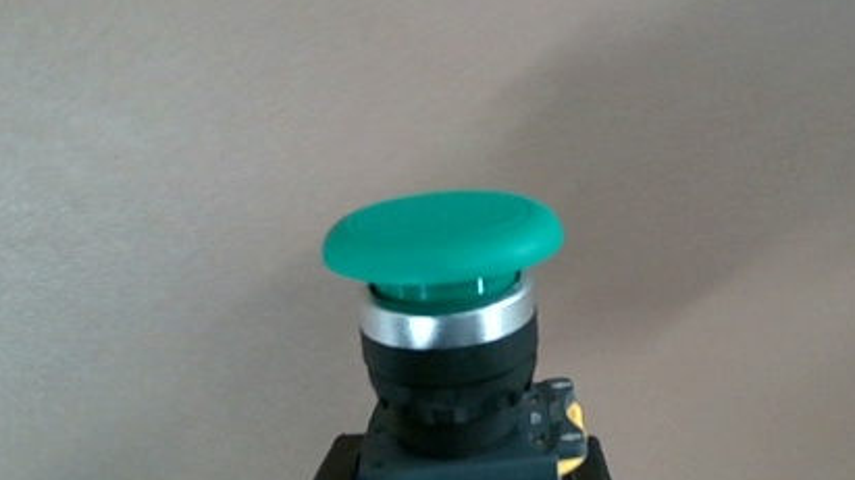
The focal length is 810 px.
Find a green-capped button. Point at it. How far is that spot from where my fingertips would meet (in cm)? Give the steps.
Where the fingertips would meet: pixel (470, 479), depth ~ 16.4 cm
Green-capped button: pixel (446, 250), depth ~ 12.5 cm
Forward = object depth - fingertip depth = 12.5 - 16.4 = -3.9 cm
Right of the fingertips ~ -0.1 cm
Down from the fingertips ~ -5.1 cm
Total distance = sqrt(forward**2 + right**2 + down**2) = sqrt((-3.9)**2 + (-0.1)**2 + (-5.1)**2) = 6.4 cm
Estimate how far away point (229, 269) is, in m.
0.205
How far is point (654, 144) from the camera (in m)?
0.213
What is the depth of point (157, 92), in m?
0.194
